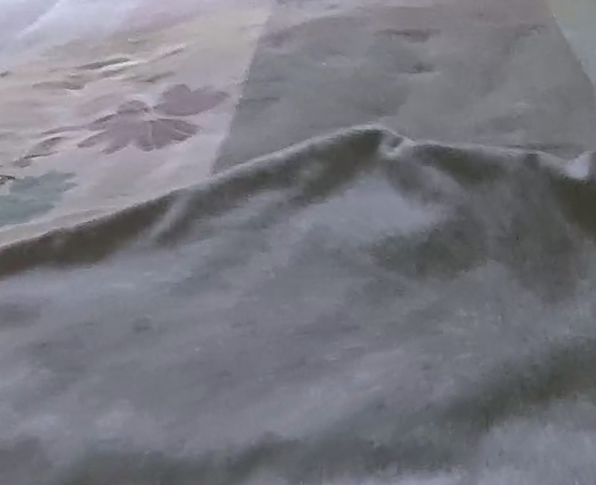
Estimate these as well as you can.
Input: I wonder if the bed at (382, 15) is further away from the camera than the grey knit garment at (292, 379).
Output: Yes.
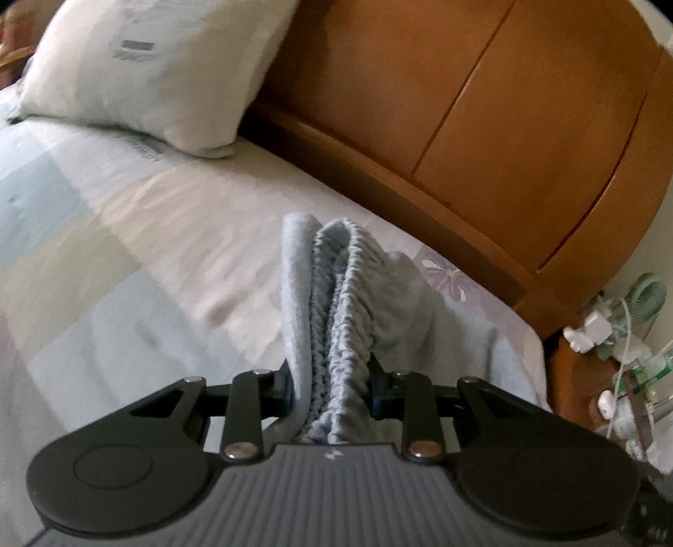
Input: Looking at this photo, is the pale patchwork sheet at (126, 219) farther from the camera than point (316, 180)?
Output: No.
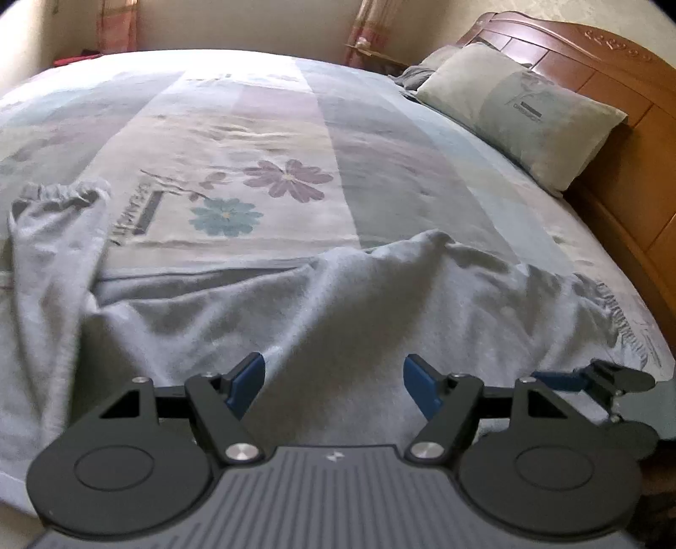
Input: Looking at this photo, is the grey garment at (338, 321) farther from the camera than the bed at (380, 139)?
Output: No.
